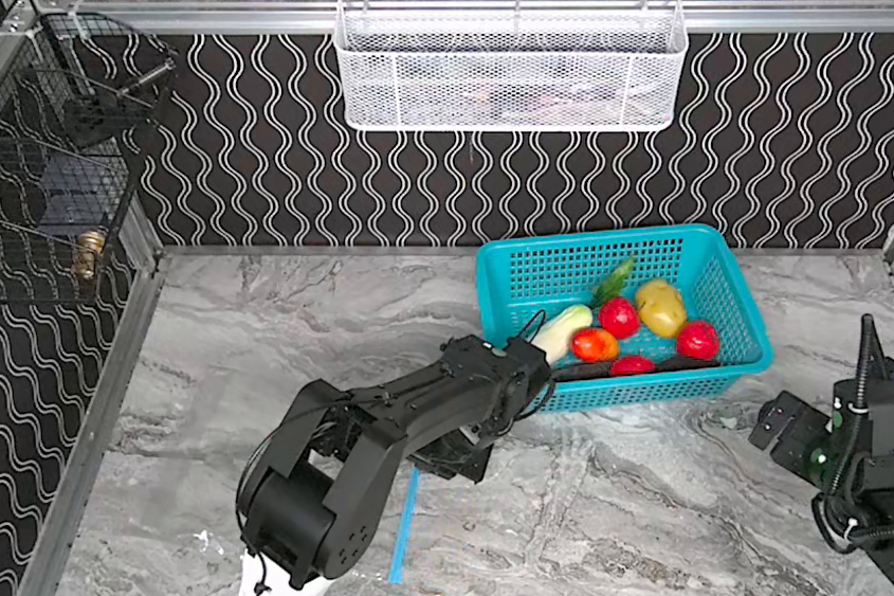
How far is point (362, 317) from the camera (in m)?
1.149
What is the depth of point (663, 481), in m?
0.984
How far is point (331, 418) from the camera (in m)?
0.625
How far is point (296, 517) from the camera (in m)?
0.585
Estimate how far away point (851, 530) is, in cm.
63.5
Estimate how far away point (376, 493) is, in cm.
58.5
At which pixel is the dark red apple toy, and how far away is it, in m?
(620, 319), 1.083 m
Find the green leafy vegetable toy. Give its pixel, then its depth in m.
(610, 288), 1.116 m
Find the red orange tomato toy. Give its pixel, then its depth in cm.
(590, 344), 104.9 cm
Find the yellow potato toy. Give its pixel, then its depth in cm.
(659, 307), 110.3 cm
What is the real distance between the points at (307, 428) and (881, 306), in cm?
92.9
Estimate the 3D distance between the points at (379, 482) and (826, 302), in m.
0.853
